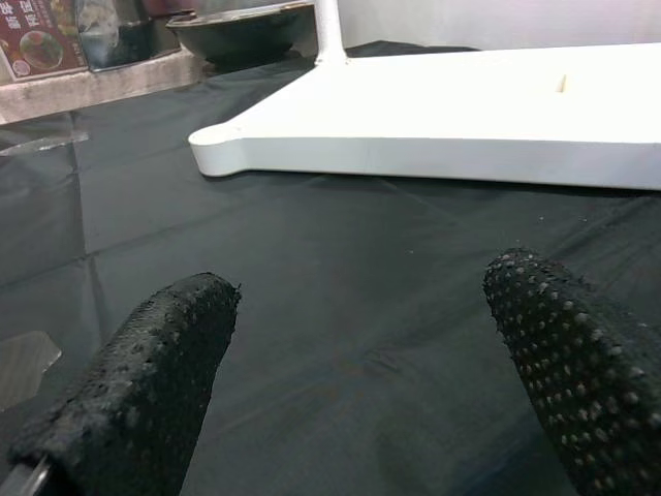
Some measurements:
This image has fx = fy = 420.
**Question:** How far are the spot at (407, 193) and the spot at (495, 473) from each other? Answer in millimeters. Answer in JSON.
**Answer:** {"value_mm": 208}

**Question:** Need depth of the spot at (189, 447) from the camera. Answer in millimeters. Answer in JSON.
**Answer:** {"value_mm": 71}

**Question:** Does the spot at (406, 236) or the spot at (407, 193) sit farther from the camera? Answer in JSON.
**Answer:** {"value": "spot at (407, 193)"}

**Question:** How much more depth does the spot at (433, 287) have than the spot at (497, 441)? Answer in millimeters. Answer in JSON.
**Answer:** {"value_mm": 72}

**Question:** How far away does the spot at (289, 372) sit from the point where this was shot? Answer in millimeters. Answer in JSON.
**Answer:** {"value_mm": 179}

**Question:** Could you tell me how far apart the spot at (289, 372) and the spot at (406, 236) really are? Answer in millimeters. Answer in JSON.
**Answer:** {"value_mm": 120}

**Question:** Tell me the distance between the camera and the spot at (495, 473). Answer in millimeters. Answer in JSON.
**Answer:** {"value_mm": 135}

